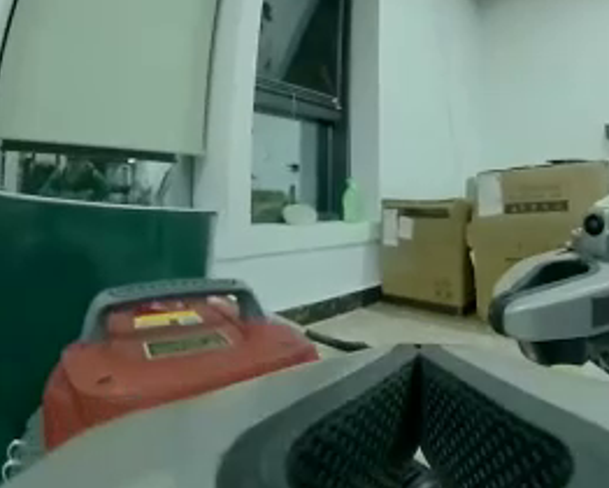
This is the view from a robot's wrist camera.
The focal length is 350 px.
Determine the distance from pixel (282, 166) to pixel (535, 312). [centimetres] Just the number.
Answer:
178.5
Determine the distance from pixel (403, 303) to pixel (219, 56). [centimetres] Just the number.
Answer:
140.3
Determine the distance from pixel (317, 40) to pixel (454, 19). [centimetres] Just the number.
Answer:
127.1
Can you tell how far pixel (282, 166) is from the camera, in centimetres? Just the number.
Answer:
188.4
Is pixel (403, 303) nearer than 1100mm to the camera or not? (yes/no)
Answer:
No.
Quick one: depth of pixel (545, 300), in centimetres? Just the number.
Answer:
17.6
